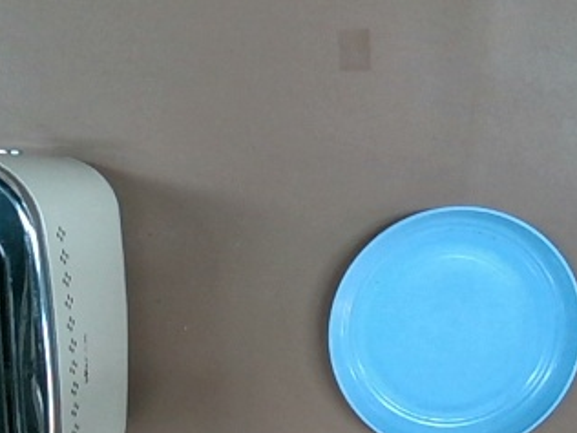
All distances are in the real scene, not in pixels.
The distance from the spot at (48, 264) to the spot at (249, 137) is twenty-one centimetres.
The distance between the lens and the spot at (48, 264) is thirty-nine centimetres.
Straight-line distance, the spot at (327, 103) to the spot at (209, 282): seventeen centimetres.
